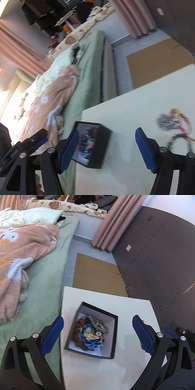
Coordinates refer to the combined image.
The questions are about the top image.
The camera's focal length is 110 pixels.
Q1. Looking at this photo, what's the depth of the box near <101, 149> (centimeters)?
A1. 25 cm.

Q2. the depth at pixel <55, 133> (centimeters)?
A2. 42 cm.

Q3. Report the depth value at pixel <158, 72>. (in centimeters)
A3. 82 cm.

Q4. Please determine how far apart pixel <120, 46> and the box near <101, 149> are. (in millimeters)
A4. 1706 mm.

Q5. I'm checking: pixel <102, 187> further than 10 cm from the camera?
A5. Yes.

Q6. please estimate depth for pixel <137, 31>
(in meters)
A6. 1.24 m.

